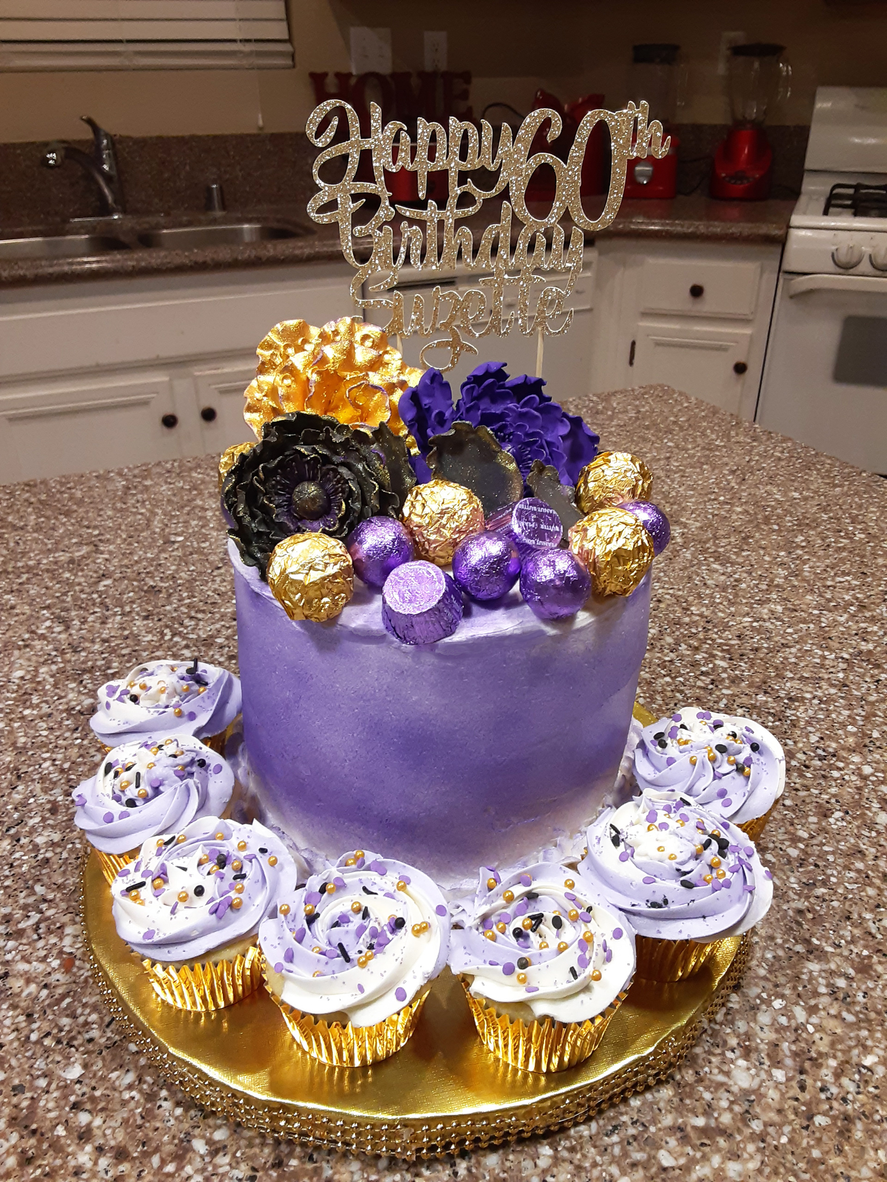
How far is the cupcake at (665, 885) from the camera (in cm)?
37.8
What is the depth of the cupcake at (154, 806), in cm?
41.4
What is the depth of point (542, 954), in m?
0.315
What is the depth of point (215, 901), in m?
0.340
